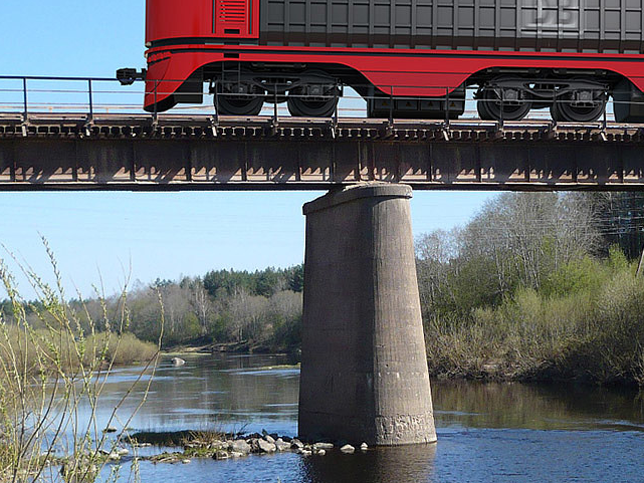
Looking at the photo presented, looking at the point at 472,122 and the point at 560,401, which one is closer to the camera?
the point at 472,122

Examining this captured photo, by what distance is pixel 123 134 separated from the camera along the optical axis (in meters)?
24.3

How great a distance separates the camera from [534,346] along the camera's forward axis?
47695mm

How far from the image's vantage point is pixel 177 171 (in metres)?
24.9

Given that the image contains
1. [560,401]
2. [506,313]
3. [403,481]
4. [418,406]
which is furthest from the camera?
[506,313]

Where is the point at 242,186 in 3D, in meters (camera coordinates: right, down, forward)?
(-1.90, -1.33, 24.92)

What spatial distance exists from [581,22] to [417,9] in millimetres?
4262

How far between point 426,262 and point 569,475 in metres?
49.6

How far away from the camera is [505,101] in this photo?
975 inches

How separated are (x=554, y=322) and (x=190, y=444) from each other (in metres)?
27.7

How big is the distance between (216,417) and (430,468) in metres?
11.6

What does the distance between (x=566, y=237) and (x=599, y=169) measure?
39.0 metres

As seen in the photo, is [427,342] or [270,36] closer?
[270,36]

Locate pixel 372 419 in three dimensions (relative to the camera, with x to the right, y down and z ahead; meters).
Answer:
(1.17, 4.12, 23.45)

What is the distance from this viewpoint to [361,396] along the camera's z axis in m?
23.6

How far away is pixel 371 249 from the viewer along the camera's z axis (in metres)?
23.7

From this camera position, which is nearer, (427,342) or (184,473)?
(184,473)

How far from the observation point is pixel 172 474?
2078cm

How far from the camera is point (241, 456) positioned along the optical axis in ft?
76.6

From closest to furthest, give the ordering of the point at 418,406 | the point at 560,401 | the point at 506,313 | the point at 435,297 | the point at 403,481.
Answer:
the point at 403,481
the point at 418,406
the point at 560,401
the point at 506,313
the point at 435,297

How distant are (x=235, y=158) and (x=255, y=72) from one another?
2.12 metres

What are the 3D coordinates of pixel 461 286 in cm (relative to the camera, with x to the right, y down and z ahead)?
(856, 277, 6182)

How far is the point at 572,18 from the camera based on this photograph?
25480 millimetres
